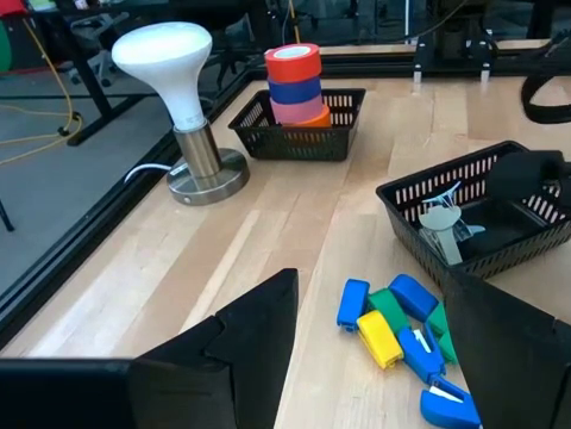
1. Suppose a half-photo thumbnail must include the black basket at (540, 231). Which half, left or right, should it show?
right
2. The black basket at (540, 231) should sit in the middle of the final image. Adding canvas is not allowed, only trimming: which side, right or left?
left
